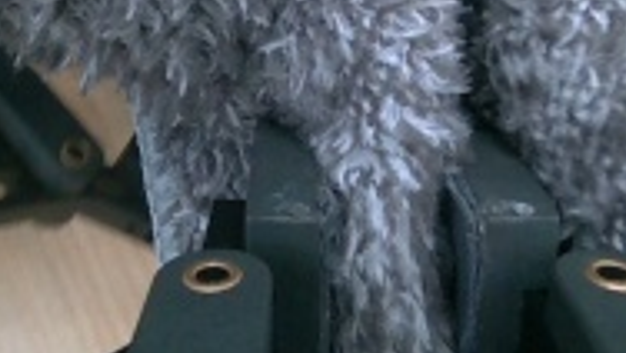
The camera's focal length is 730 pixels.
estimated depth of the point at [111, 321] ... 20.8 centimeters
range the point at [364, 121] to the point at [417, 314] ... 2.2 centimeters
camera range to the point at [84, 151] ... 13.5 centimeters
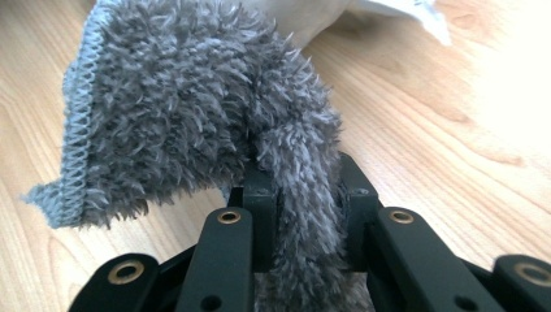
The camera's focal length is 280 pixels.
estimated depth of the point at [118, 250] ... 15.3 centimeters
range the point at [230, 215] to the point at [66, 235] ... 14.0 centimeters
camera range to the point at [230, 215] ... 7.4 centimeters
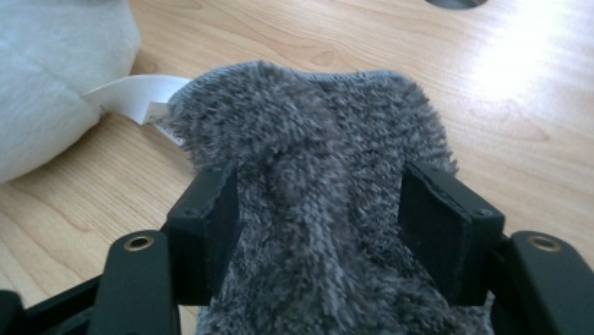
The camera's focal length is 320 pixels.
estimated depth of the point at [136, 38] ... 16.4 centimeters
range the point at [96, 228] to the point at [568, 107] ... 24.4 centimeters
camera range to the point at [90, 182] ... 15.9 centimeters
